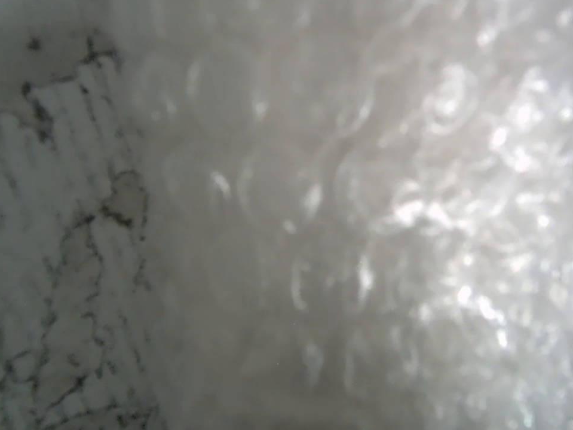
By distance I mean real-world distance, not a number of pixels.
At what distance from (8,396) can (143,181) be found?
0.138 ft

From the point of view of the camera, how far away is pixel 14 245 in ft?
0.246

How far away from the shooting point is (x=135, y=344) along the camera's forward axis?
0.087 m

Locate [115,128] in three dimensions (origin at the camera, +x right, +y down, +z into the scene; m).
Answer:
(-0.030, -0.014, 0.076)

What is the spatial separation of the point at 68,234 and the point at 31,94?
0.023 meters

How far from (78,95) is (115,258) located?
28mm

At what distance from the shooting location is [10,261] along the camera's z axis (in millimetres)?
75

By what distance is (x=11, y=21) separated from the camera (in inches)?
2.62

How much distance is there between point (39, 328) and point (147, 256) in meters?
0.021

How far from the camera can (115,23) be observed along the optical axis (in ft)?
0.234

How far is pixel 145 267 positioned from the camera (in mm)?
84

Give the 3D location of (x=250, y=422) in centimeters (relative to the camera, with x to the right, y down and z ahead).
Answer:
(-0.5, 2.9, 6.3)

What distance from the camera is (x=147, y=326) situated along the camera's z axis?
0.087 metres

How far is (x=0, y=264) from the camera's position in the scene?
0.246 ft
